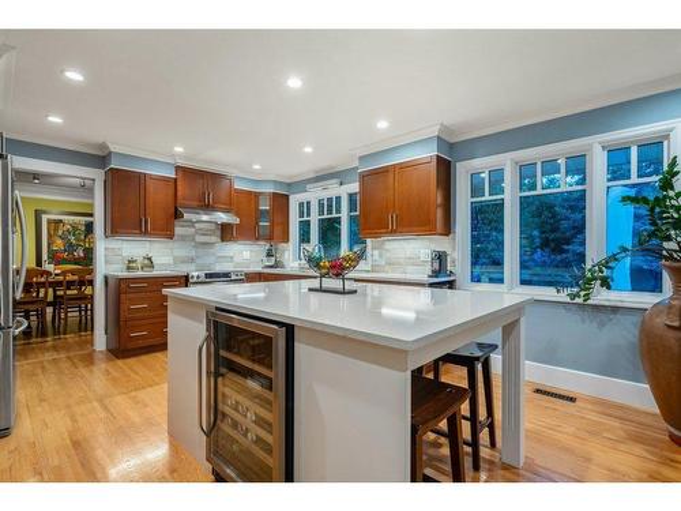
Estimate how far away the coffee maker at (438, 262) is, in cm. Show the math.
Endpoints: (439, 250), (439, 277)
True size ≈ 29.6 cm
Size in pixels = 277 − 250 = 27 px
Focal length ≈ 340 px
Depth = focal length × true size ÷ size in pixels = 340 × 29.6 ÷ 27 = 372.7 cm
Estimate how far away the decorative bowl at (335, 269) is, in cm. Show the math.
Endpoints: (304, 252), (365, 252)
True size ≈ 37.3 cm
Size in pixels = 365 − 304 = 61 px
Depth = focal length × true size ÷ size in pixels = 340 × 37.3 ÷ 61 = 207.9 cm
